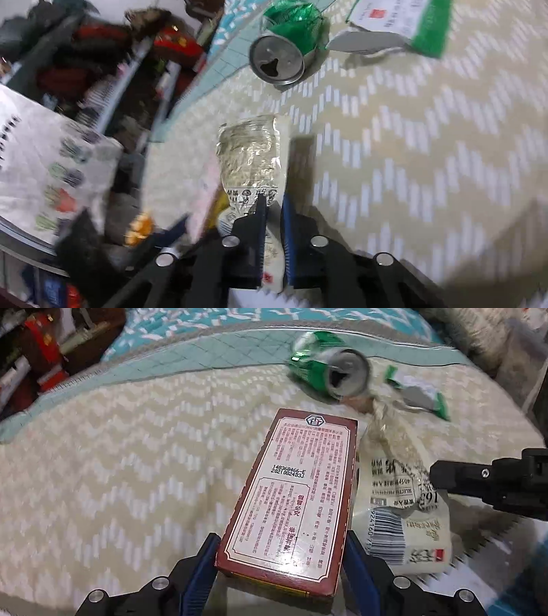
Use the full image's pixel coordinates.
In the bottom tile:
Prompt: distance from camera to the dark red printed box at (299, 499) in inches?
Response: ~4.9 inches

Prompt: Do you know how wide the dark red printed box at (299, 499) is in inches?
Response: ~2.3 inches

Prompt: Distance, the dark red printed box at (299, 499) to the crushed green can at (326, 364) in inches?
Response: ~5.9 inches

